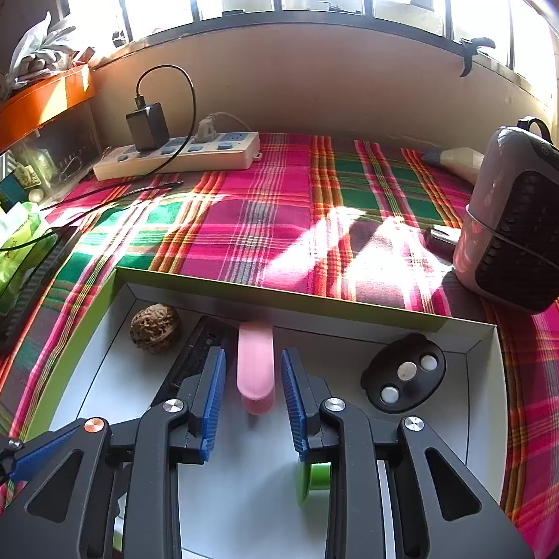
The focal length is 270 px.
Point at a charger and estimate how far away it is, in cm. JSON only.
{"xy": [148, 127], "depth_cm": 29.0}
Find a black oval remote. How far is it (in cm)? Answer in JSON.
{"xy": [403, 378], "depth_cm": 10.6}
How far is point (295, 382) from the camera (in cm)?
9.0
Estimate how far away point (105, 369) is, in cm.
15.0
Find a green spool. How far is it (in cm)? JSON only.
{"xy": [315, 475], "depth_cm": 8.4}
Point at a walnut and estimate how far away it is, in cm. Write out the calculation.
Location: (156, 328)
Edges: (146, 307), (165, 351)
Span in the image = sqrt((165 - 146)**2 + (351 - 307)**2) = 48 px
Real span ~ 2.7 cm
Depth = focal length * real span / span in the image = 270 * 2.7 / 48 = 15.2 cm
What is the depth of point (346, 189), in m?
0.252
